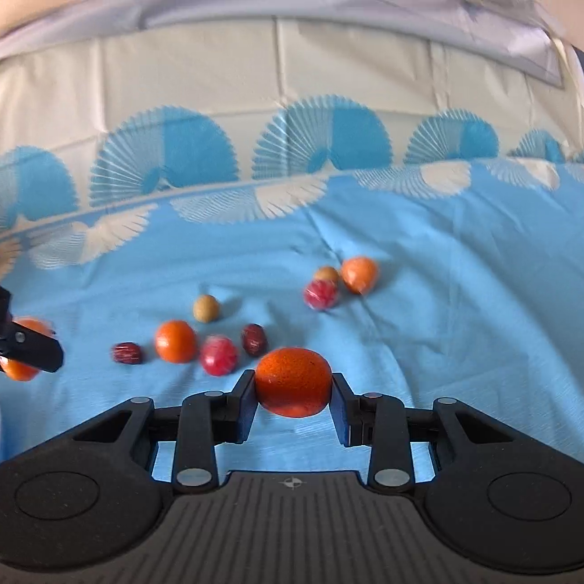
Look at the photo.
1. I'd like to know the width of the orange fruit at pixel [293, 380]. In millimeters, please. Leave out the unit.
29
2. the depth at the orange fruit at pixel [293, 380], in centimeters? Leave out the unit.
12.2
